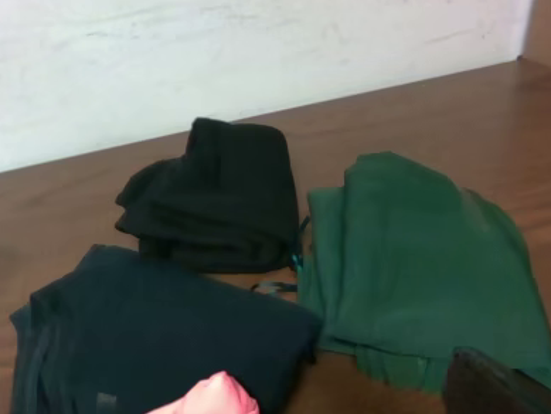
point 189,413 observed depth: 8.3in
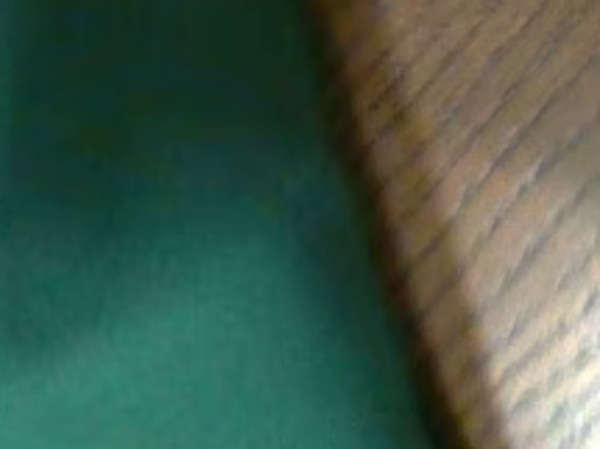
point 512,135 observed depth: 4.5in
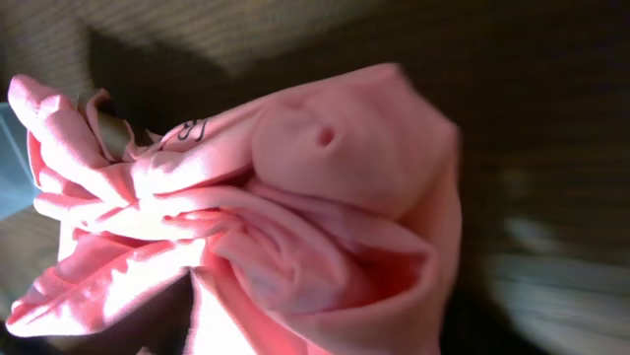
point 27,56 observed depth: 6.7in
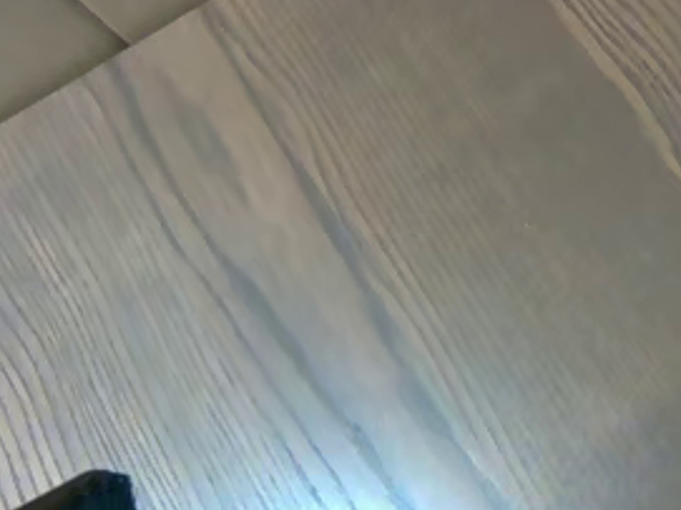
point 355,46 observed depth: 20.7in
